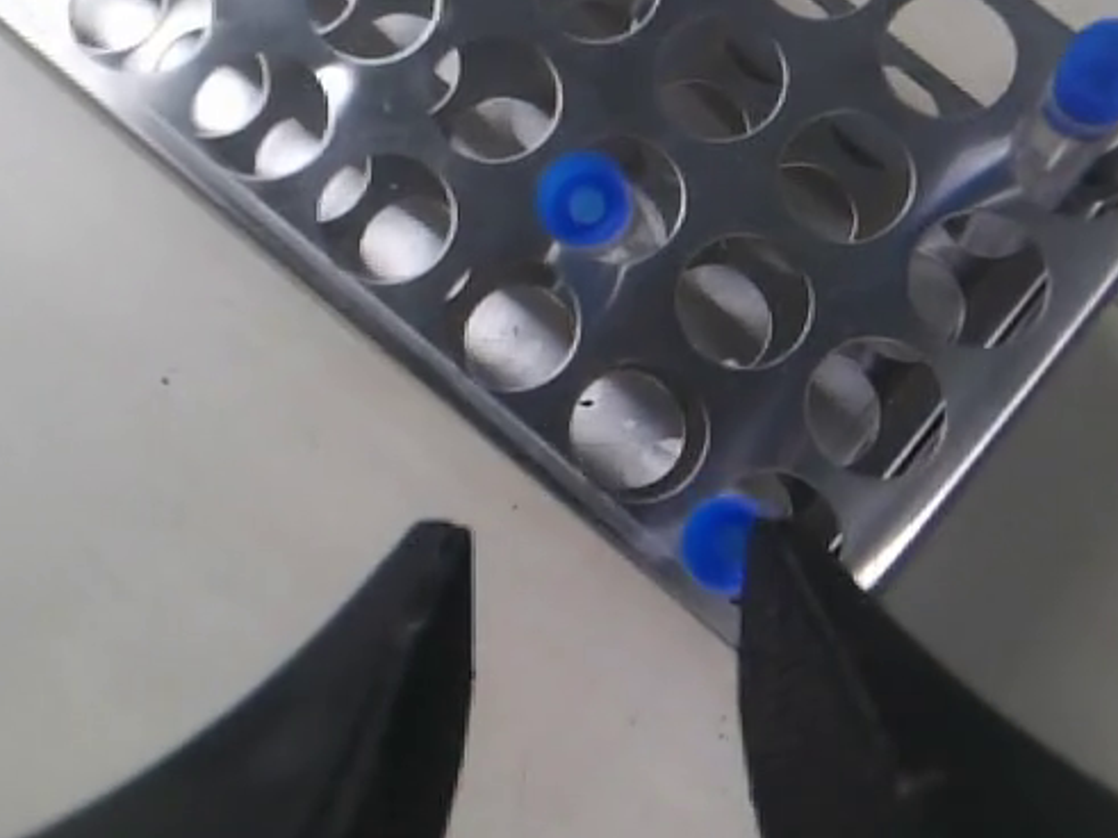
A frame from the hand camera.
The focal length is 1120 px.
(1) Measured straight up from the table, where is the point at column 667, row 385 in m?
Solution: It's 0.085 meters up.
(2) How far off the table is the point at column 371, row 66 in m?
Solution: Its height is 0.083 meters.
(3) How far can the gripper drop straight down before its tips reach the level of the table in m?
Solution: The drop is 0.135 meters.
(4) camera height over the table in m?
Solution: It's 0.259 meters up.
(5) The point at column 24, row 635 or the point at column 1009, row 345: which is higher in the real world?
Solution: It's the point at column 1009, row 345.
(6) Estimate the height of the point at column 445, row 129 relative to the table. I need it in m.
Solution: It's 0.082 meters up.
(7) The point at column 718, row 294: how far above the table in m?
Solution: It's 0.080 meters up.
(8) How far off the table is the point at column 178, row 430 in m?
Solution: Its height is 0.000 meters.
